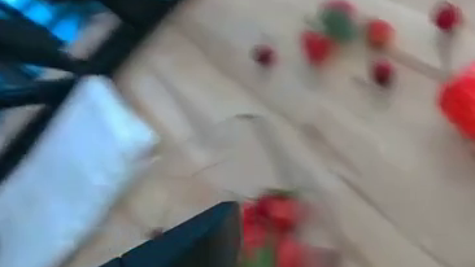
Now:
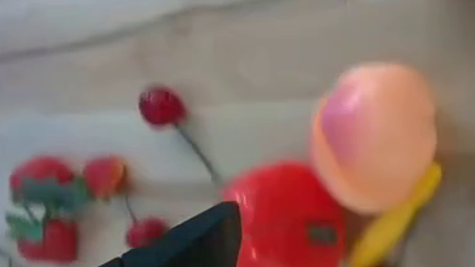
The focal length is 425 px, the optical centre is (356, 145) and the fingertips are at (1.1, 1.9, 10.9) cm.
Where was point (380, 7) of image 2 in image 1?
out of view
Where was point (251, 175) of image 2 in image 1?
out of view
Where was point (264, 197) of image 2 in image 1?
out of view
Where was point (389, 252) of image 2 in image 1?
out of view
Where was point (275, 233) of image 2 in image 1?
out of view
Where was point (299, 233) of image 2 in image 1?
out of view
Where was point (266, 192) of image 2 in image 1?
out of view
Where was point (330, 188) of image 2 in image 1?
out of view
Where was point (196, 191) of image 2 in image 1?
[426, 70]
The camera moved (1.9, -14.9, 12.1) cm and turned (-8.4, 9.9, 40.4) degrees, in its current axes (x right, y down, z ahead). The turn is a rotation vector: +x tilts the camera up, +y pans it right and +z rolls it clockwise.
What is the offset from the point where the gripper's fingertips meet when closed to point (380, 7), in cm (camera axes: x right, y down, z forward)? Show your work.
In image 1: out of view, so can't triangulate
Depth ≈ 19.9 cm
Right of the camera = (x − centre x) × depth / focal length = (380 − 356) × 19.9 / 425 = 1.1 cm
Down from the camera = (y − centre y) × depth / focal length = (7 − 145) × 19.9 / 425 = -6.5 cm
From the fingertips = (right, down, depth) − fingertips = (1.1, -6.5, 19.9) − (1.1, 1.9, 10.9) = (0.0, -8.4, 9.0) cm
Between the fingers? no
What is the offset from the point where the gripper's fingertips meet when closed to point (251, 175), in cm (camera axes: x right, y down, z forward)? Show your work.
In image 1: out of view, so can't triangulate
Depth ≈ 18.0 cm
Right of the camera = (x − centre x) × depth / focal length = (251 − 356) × 18.0 / 425 = -4.4 cm
Down from the camera = (y − centre y) × depth / focal length = (175 − 145) × 18.0 / 425 = 1.3 cm
From the fingertips = (right, down, depth) − fingertips = (-4.4, 1.3, 18.0) − (1.1, 1.9, 10.9) = (-5.5, -0.6, 7.1) cm
Between the fingers? no
